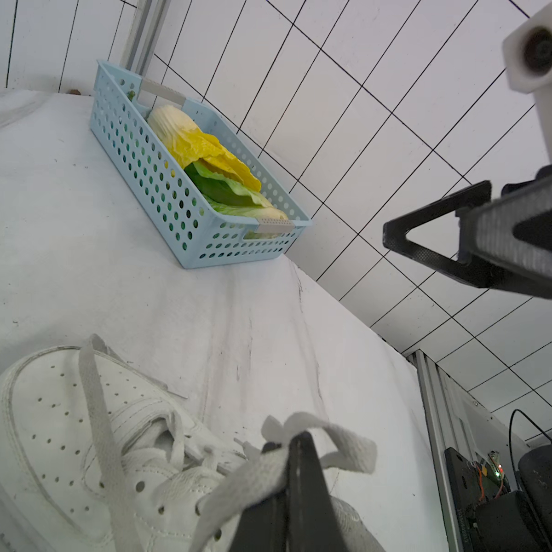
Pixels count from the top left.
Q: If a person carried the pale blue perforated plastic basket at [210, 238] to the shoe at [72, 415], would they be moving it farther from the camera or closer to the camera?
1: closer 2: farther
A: 1
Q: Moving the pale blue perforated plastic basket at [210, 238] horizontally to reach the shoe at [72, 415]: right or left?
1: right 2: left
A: 2
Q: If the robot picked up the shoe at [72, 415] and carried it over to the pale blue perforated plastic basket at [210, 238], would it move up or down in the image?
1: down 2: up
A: 2
